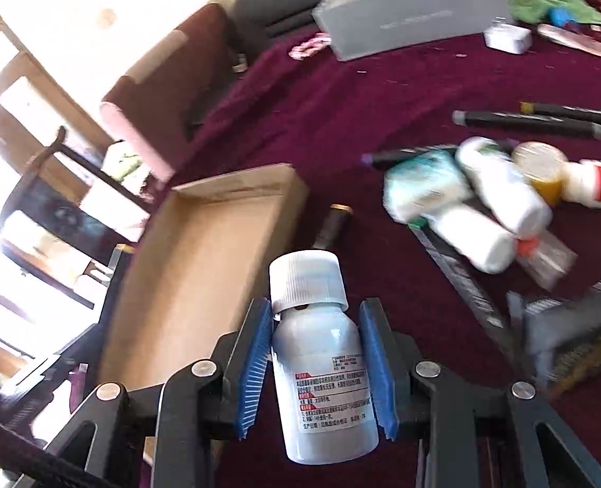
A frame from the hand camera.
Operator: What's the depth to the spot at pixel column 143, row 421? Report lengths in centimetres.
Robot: Approx. 6.5cm.
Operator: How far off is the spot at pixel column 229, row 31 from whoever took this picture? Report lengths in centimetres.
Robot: Approx. 151.0cm.
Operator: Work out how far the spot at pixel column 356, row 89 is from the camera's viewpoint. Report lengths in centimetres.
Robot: Approx. 39.7cm.
